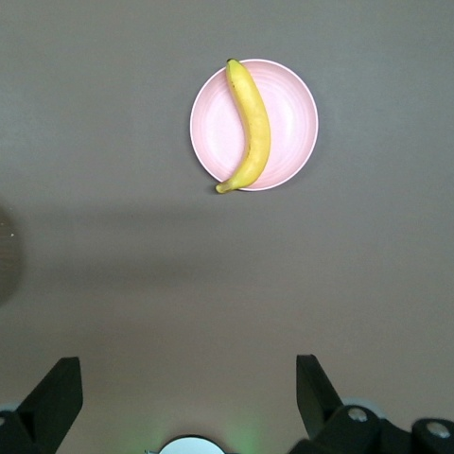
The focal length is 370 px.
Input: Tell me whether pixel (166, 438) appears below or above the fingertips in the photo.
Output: below
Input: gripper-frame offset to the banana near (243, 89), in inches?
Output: 2.3 right, 8.5 up and 15.3 forward
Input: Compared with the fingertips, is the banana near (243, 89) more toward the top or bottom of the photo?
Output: top
